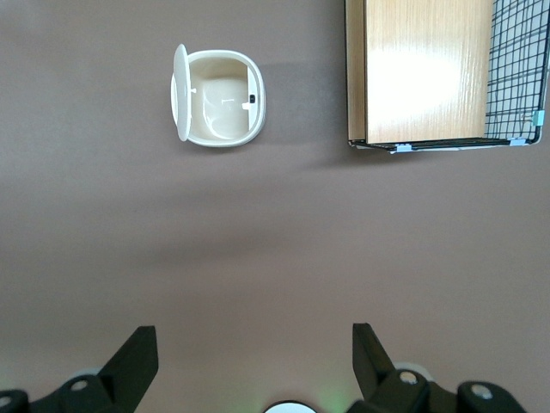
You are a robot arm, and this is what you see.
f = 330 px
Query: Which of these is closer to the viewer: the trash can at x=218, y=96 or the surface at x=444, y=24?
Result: the surface at x=444, y=24
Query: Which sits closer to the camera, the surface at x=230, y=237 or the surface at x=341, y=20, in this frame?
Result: the surface at x=341, y=20
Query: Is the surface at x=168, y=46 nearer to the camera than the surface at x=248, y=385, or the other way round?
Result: the surface at x=168, y=46
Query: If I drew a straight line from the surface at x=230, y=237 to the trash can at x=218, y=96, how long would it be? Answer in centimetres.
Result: 26.4 cm
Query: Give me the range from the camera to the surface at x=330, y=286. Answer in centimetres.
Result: 66.3 cm
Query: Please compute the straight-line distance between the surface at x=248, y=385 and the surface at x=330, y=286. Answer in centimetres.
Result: 29.0 cm
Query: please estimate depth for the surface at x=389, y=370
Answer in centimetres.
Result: 10.2 cm
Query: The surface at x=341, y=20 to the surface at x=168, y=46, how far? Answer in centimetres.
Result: 30.2 cm
